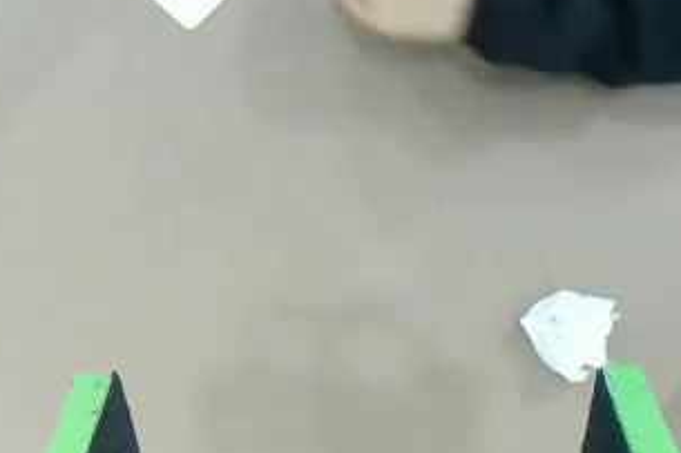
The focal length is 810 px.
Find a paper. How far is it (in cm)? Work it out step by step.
Position in the image: (568, 324)
Opposite edges: (524, 326), (605, 343)
Size in pixels = √((605 − 524)² + (343 − 326)²) = 83 px
Actual size ≈ 5.5 cm
Distance from the camera = focal length × actual size / size in pixels = 810 × 5.5 / 83 = 53.7 cm
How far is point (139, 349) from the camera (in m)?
0.493
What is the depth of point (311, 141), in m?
0.533
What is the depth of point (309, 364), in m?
0.502
